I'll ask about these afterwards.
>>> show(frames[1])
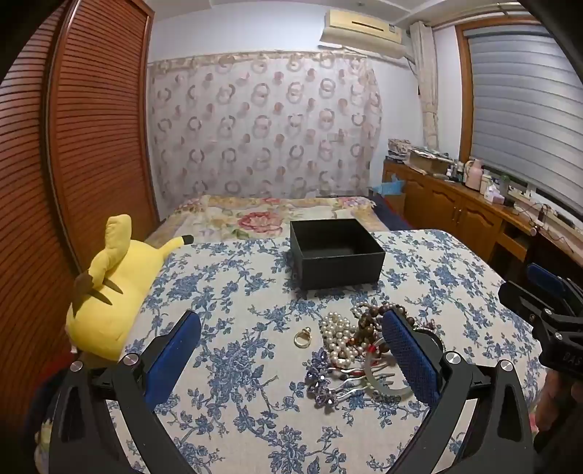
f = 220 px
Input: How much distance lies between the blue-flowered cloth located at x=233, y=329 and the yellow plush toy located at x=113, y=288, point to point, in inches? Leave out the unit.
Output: 16.5
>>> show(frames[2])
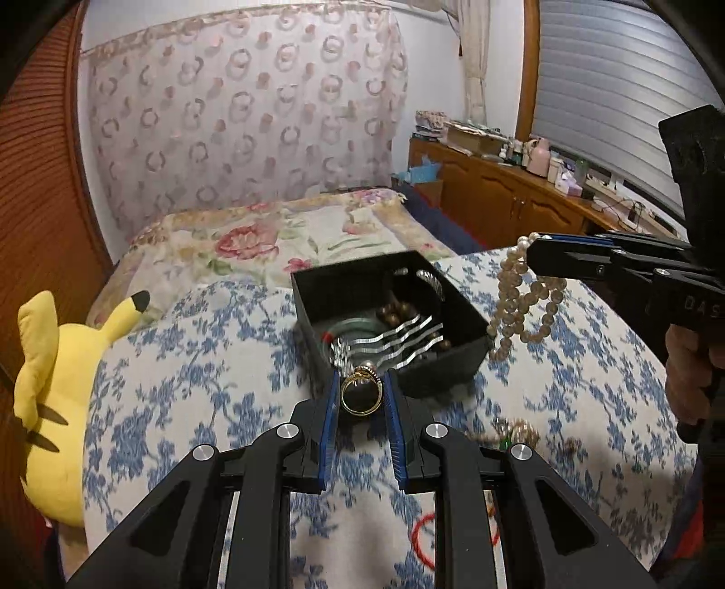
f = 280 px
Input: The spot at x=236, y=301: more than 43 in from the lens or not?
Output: no
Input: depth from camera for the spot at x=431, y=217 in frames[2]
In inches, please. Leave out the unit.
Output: 46.4
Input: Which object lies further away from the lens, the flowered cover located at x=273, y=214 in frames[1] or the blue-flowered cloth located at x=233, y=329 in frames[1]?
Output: flowered cover
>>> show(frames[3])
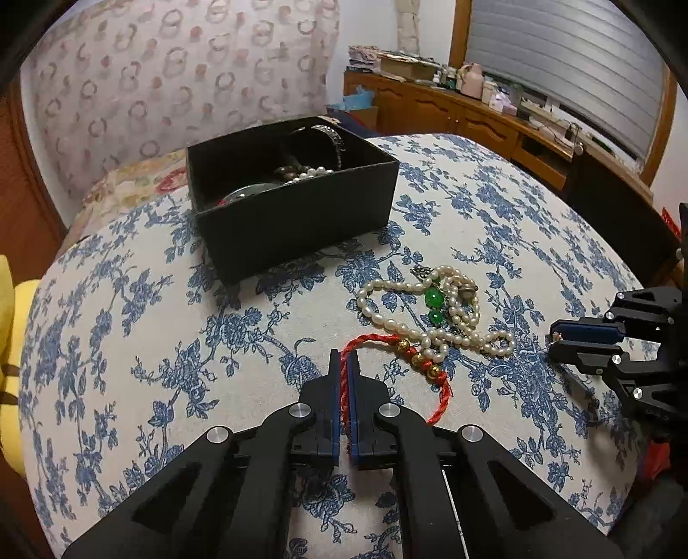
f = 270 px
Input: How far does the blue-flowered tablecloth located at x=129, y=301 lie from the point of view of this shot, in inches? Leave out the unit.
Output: 5.7
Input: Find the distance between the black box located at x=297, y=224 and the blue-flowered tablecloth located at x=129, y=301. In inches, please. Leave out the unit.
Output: 5.3
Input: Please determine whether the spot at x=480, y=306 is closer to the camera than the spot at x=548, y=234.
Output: yes
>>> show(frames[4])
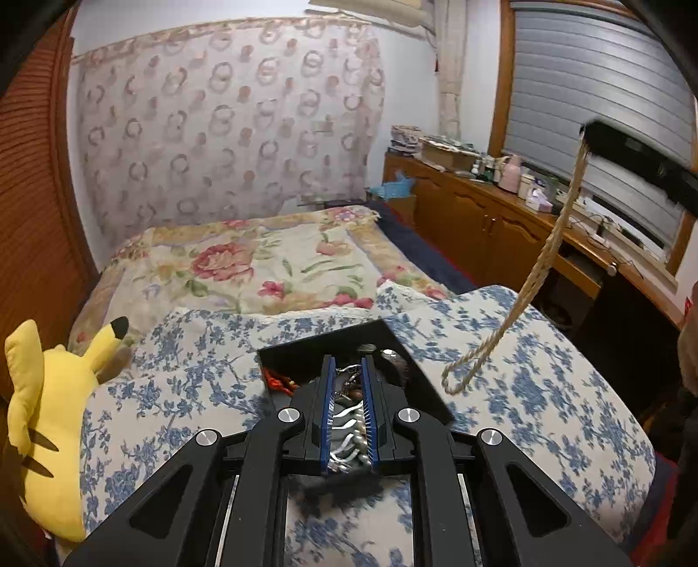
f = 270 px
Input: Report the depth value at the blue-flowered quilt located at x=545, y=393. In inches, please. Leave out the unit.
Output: 10.2
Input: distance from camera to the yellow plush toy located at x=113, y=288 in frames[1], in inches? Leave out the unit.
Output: 17.1
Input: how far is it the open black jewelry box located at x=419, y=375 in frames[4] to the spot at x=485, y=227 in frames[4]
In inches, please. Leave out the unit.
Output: 55.7
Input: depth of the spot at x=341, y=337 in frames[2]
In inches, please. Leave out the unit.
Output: 9.9
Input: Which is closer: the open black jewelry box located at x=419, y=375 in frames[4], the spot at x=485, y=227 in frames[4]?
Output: open black jewelry box located at x=419, y=375 in frames[4]
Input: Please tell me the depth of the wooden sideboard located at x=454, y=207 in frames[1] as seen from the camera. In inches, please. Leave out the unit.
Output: 50.4
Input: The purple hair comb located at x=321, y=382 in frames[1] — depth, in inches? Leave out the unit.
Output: 7.5
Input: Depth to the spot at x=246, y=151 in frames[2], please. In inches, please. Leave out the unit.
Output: 61.5
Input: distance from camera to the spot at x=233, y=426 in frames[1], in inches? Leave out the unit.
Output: 6.1
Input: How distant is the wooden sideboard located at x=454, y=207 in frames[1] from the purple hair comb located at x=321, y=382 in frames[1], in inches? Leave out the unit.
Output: 64.5
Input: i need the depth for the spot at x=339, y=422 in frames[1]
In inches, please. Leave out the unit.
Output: 6.3
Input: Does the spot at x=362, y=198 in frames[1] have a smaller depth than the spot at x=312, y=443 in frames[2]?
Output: no
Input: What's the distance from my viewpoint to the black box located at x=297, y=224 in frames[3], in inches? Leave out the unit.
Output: 5.9
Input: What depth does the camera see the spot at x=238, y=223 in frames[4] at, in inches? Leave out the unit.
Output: 47.1
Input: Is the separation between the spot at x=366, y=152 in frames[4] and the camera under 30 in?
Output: no
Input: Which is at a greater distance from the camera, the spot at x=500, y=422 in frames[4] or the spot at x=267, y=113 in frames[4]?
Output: spot at x=267, y=113 in frames[4]
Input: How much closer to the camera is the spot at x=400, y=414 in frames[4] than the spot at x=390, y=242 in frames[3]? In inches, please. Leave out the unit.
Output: 4.3
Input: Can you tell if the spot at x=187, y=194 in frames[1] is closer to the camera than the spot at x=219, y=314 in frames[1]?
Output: no
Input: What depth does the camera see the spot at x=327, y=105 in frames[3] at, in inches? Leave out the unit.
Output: 68.2
